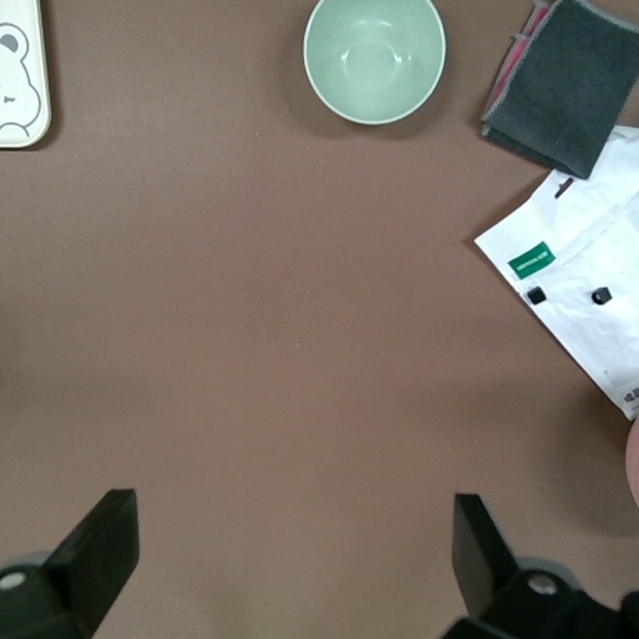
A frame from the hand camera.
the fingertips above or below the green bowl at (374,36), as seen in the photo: below
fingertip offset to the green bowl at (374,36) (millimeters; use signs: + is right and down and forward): (+49, -269, +353)
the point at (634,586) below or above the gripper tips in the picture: below
